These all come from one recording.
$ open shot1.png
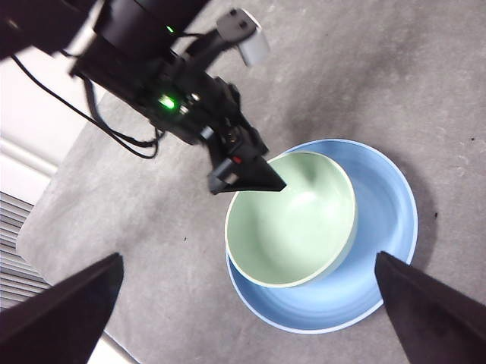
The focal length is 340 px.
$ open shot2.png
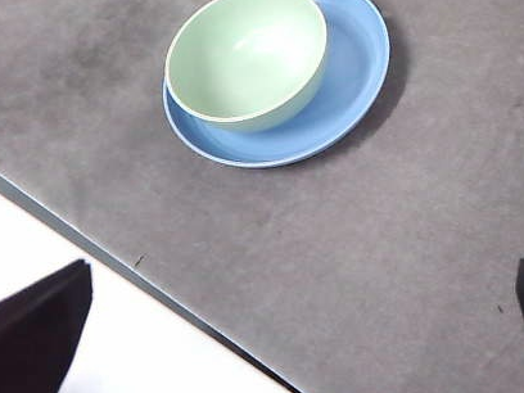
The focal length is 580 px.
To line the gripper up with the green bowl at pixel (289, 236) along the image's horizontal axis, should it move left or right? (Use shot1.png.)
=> right
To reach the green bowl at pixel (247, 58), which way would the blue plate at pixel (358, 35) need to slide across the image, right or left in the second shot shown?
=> left
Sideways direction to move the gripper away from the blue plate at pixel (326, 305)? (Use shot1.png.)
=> left
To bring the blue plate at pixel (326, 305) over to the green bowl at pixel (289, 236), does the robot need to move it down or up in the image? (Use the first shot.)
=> up
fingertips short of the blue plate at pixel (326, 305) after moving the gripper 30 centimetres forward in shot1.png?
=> no
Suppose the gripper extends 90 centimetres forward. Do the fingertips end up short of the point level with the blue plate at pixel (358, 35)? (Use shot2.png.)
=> no
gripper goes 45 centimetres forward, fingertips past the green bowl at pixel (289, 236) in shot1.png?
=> yes
